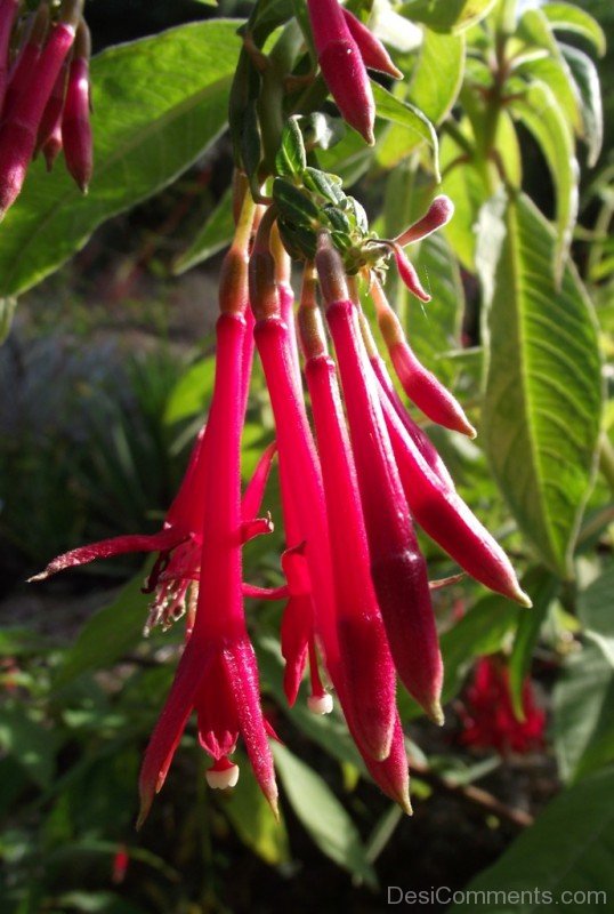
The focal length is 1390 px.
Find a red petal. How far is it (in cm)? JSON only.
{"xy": [113, 550], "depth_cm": 15.1}
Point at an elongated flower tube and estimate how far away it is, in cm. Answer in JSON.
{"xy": [221, 594], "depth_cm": 15.2}
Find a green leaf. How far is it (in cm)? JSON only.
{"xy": [539, 379], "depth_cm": 22.7}
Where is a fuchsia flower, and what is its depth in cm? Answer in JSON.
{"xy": [309, 512], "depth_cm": 14.8}
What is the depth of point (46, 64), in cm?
16.8
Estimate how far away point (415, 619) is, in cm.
13.1
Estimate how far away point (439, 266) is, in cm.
24.6
